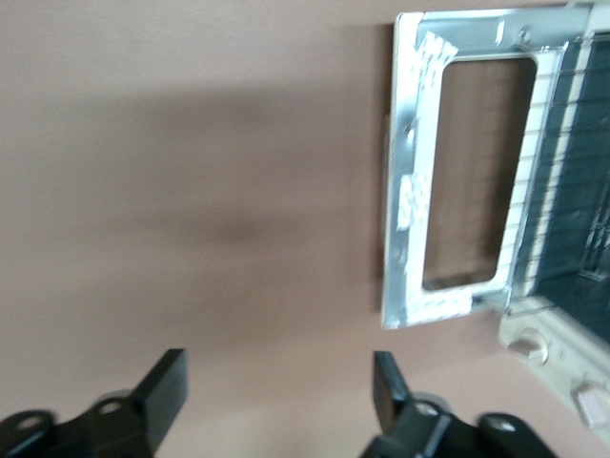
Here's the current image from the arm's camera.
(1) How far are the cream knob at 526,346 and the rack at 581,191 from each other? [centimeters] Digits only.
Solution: 17.3
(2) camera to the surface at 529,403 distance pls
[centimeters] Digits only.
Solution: 58.1
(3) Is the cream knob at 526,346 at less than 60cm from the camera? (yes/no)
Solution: yes
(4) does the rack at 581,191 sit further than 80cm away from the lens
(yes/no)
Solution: no
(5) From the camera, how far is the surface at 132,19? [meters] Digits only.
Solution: 0.257
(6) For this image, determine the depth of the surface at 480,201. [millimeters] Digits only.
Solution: 398
